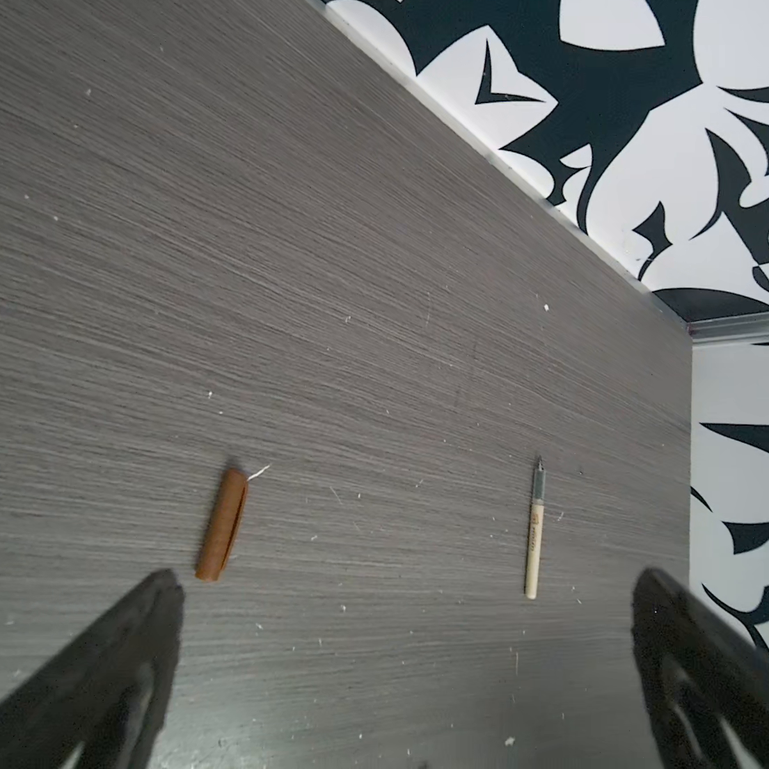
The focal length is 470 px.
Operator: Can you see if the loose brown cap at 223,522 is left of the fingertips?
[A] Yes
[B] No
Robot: A
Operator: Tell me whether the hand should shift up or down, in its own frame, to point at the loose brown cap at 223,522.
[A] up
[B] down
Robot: B
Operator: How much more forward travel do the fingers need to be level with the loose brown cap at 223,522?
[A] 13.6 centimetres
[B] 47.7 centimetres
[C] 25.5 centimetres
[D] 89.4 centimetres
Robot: A
